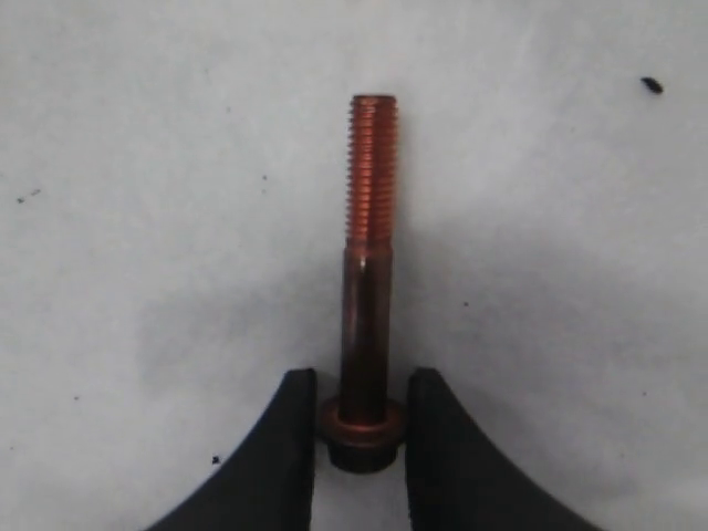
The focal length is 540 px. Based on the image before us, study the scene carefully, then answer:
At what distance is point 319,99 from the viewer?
10.6 cm

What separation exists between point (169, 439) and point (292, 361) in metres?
0.035

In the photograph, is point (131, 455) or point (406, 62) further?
point (131, 455)

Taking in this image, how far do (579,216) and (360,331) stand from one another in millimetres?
52

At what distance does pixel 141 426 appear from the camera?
12.5cm

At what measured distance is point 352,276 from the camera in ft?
0.331

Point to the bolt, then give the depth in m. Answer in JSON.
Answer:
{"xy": [366, 256], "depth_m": 0.099}

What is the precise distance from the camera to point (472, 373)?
0.404 feet

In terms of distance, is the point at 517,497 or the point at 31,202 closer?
the point at 517,497

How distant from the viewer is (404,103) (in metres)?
0.107

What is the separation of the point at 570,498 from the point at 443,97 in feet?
0.332

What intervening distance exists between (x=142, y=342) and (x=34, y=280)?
0.083 feet

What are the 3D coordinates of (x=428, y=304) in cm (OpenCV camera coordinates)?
(1.5, 1.4, 11.8)

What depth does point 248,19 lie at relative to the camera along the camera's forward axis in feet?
0.335

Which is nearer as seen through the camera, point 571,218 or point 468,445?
point 468,445

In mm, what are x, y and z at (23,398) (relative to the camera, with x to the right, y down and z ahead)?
(-76, 35, 122)

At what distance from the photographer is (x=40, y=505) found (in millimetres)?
130

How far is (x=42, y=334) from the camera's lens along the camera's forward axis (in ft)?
0.387
